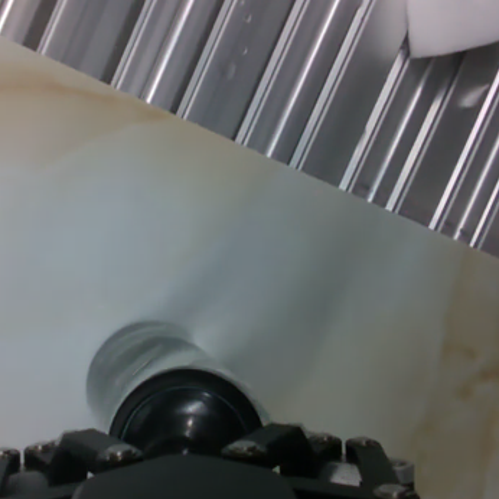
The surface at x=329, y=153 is 0.0 centimeters above the table.
